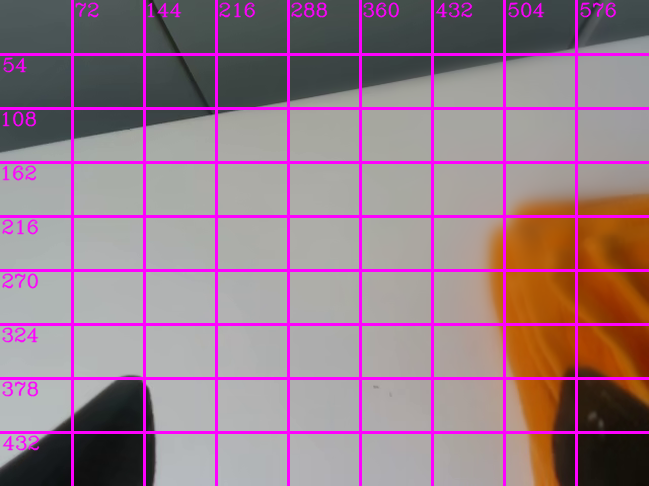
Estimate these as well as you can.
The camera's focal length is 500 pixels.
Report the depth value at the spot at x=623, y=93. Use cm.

34.2 cm

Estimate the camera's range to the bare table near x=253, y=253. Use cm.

33.5 cm

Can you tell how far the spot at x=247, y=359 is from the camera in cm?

32.0 cm

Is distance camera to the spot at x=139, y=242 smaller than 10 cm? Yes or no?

no

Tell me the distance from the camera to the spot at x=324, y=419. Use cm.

30.8 cm

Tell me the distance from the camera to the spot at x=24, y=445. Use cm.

7.8 cm

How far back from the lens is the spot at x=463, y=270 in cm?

32.3 cm

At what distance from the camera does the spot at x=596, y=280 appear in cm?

27.7 cm

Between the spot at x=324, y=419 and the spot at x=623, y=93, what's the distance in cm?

29.2 cm

